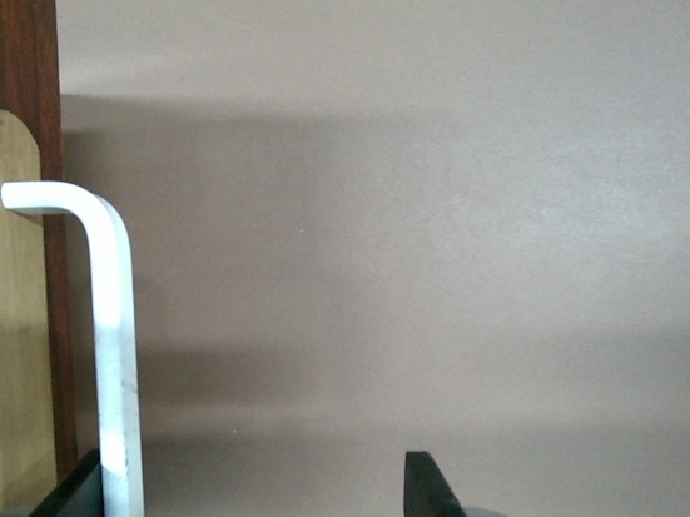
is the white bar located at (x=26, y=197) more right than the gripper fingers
No
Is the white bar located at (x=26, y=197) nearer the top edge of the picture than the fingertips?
Yes
